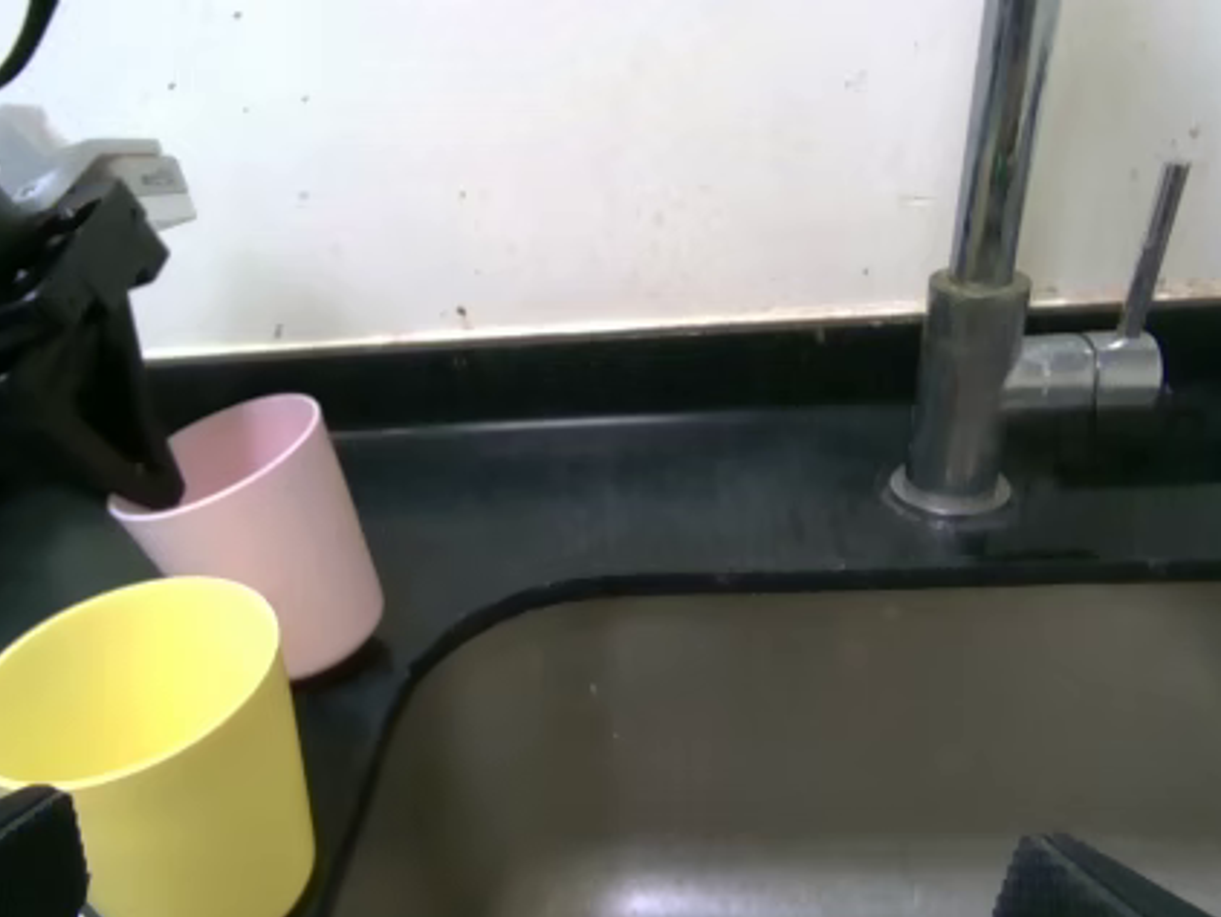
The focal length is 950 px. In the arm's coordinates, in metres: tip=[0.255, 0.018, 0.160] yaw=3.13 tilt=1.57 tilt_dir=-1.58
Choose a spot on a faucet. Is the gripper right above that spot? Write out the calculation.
Faucet: pixel (990, 374)
Where the gripper would land: below the image
Error right in the image ≈ 0.140 m
Error up in the image ≈ 0.273 m
Image right, in the arm's axes = (cos(yaw), sin(yaw)) = (cos(3.13), sin(3.13)) = (-1.000, 0.012)
Image up, in the arm's axes = (-sin(yaw), cos(yaw)) = (-0.012, -1.000)
Move = error right × image right + error up × image up = 0.140 × (-1.000, 0.012) + 0.273 × (-0.012, -1.000) = (-0.143, -0.271) m
Target = tip + move = (0.255, 0.018) + (-0.143, -0.271) = (0.112, -0.253) m
Distance to move = √((-0.143)² + (-0.271)²) = 0.306 m
Lined up (within 0.02 m)? 0.306 ≥ 0.02, so no
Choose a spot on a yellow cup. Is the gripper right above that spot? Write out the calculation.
Yellow cup: pixel (128, 710)
Where the gripper would land: below the image
Error right in the image ≈ -0.137 m
Error up in the image ≈ 0.115 m
Image right, in the arm's axes = (cos(yaw), sin(yaw)) = (cos(3.13), sin(3.13)) = (-1.000, 0.012)
Image up, in the arm's axes = (-sin(yaw), cos(yaw)) = (-0.012, -1.000)
Move = error right × image right + error up × image up = -0.137 × (-1.000, 0.012) + 0.115 × (-0.012, -1.000) = (0.136, -0.117) m
Target = tip + move = (0.255, 0.018) + (0.136, -0.117) = (0.391, -0.099) m
Distance to move = √(0.136² + (-0.117)²) = 0.179 m
Lined up (within 0.02 m)? 0.179 ≥ 0.02, so no
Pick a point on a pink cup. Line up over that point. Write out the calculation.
Pink cup: pixel (258, 530)
Where the gripper would land: below the image
Error right in the image ≈ -0.109 m
Error up in the image ≈ 0.168 m
Image right, in the arm's axes = (cos(yaw), sin(yaw)) = (cos(3.13), sin(3.13)) = (-1.000, 0.012)
Image up, in the arm's axes = (-sin(yaw), cos(yaw)) = (-0.012, -1.000)
Move = error right × image right + error up × image up = -0.109 × (-1.000, 0.012) + 0.168 × (-0.012, -1.000) = (0.107, -0.169) m
Target = tip + move = (0.255, 0.018) + (0.107, -0.169) = (0.362, -0.151) m
Distance to move = √(0.107² + (-0.169)²) = 0.200 m
Already lined up (within 0.02 m)? 0.200 ≥ 0.02, so no
